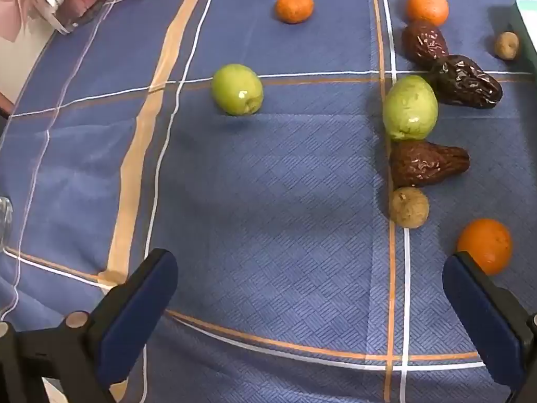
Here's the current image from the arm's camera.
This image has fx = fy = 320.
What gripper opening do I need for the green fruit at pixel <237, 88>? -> 4.1 centimeters
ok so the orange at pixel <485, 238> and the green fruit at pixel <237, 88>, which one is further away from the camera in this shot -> the green fruit
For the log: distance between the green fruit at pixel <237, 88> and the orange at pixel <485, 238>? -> 20.1 centimeters
